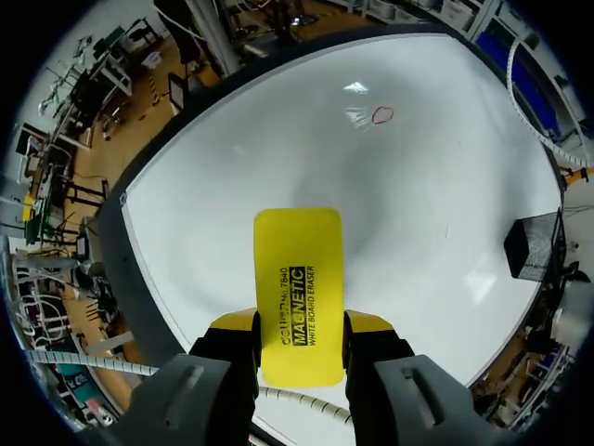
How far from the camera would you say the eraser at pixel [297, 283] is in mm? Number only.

91

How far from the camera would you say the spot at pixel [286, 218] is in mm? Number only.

97

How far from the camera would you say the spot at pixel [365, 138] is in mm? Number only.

195

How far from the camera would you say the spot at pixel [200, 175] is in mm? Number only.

207

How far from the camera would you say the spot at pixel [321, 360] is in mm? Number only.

83

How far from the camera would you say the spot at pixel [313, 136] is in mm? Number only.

200

